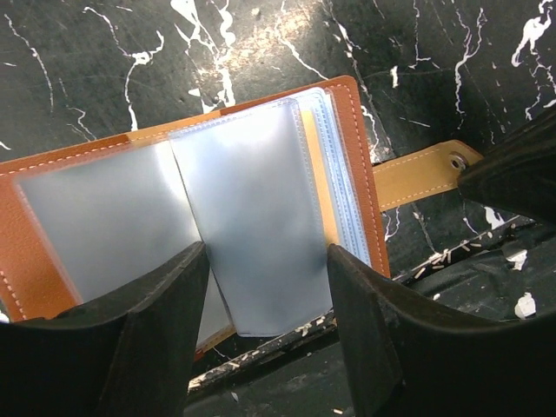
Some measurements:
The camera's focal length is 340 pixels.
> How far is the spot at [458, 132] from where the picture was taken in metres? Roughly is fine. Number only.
0.16
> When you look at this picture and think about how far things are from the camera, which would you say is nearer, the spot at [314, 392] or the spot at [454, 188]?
spot at [454, 188]
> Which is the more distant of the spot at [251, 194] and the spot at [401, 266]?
spot at [401, 266]
